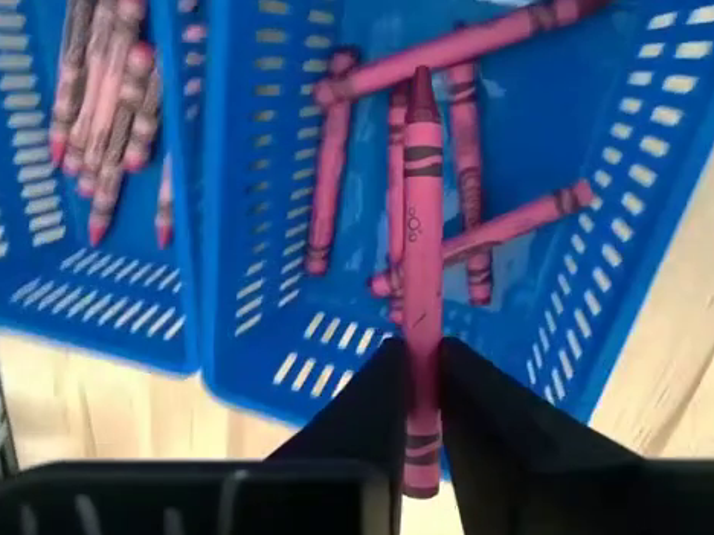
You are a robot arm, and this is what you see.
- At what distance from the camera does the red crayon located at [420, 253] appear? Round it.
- The red crayon located at [420, 253] sits about 10 centimeters away.
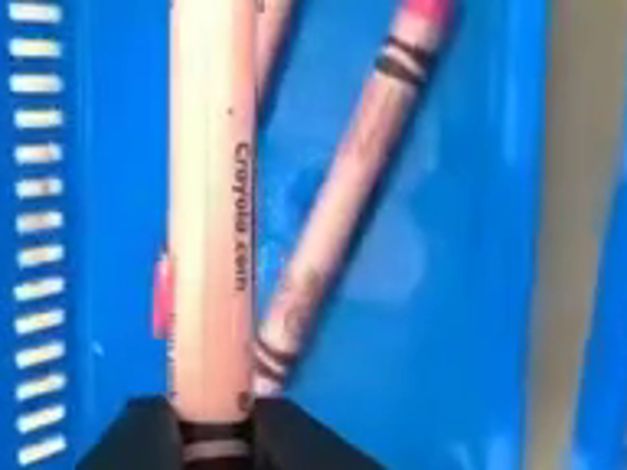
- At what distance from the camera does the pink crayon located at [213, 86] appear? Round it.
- The pink crayon located at [213, 86] sits about 10 centimeters away.
